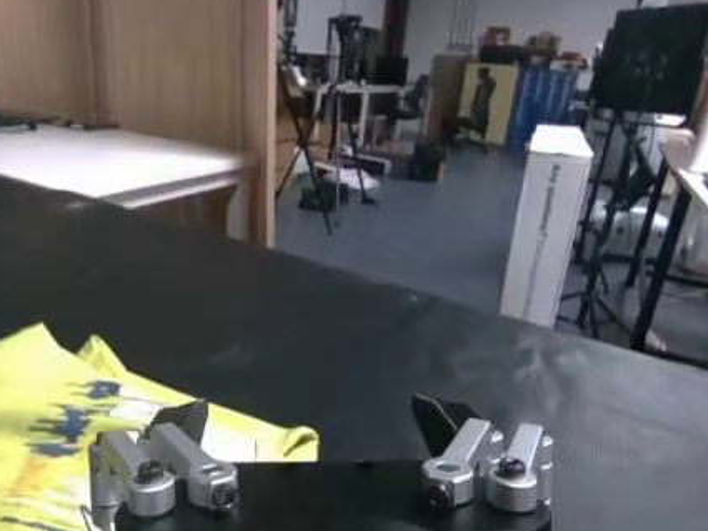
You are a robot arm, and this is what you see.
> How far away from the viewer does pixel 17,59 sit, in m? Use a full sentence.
Pixel 17,59 appears at a camera distance of 1.868 m.
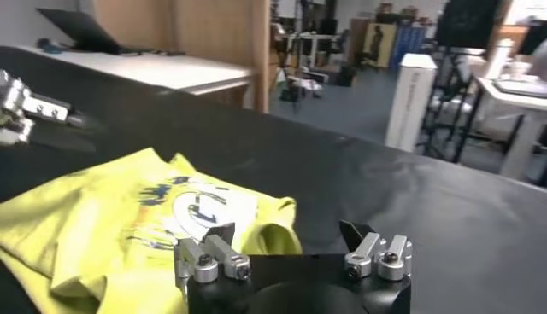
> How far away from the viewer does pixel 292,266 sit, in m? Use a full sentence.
Pixel 292,266 appears at a camera distance of 0.155 m.
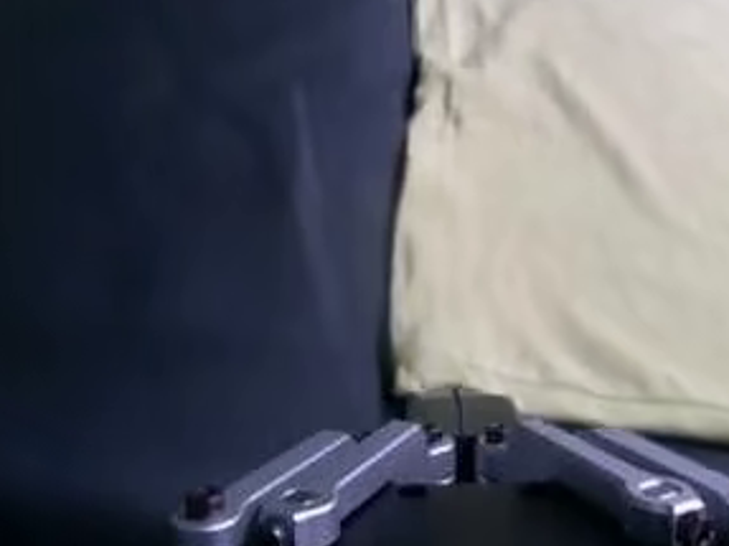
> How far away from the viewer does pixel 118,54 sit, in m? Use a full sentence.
Pixel 118,54 appears at a camera distance of 0.341 m.
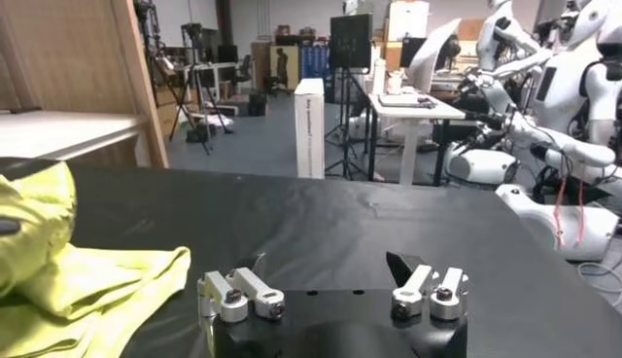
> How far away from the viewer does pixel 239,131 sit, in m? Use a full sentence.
Pixel 239,131 appears at a camera distance of 4.311 m.
